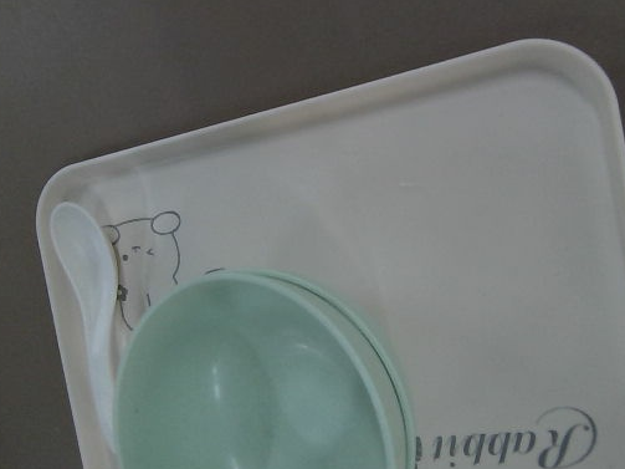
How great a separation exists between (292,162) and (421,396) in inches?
5.11

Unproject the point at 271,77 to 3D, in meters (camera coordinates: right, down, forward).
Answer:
(-0.021, -0.079, 0.291)

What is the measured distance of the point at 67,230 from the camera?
0.32 metres

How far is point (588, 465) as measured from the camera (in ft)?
0.81

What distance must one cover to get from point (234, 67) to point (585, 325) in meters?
0.21

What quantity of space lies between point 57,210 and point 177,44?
0.11 metres

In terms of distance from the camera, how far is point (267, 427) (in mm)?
288

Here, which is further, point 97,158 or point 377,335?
point 97,158

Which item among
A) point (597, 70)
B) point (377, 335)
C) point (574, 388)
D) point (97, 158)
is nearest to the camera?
point (597, 70)

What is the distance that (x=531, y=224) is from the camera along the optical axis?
0.25 m

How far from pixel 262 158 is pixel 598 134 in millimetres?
157

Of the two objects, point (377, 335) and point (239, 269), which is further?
point (239, 269)

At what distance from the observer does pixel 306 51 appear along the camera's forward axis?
0.28 m

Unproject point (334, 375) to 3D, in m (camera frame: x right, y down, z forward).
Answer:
(0.011, 0.067, 0.276)

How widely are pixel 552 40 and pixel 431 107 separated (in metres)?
0.06

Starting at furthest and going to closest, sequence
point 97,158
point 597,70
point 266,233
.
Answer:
point 97,158 → point 266,233 → point 597,70

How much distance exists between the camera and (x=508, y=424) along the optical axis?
25.8 cm

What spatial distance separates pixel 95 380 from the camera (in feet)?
1.07

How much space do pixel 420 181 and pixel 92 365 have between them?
0.679 ft

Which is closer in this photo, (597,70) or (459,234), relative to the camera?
(597,70)

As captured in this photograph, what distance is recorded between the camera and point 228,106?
301 mm

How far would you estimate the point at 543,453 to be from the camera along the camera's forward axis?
253 millimetres

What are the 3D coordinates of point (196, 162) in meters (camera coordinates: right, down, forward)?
(-0.061, -0.038, 0.309)
